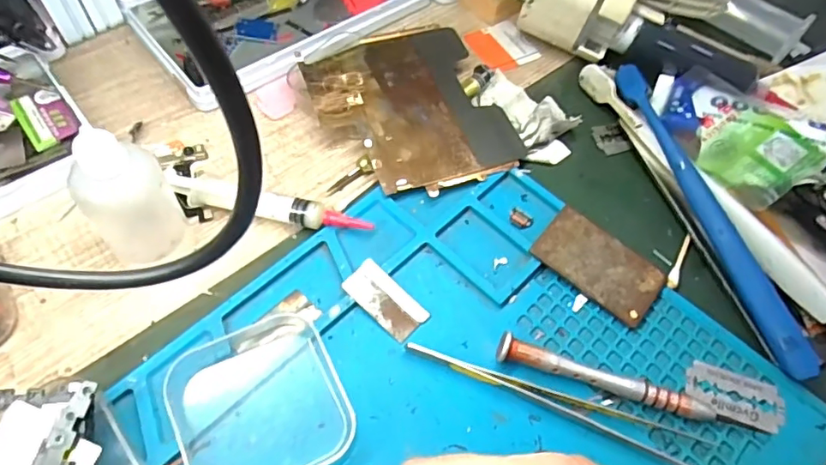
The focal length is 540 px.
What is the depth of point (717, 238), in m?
0.278
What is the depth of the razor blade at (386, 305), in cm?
25.2
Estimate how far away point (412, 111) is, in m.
0.306
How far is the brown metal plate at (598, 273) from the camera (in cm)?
26.7
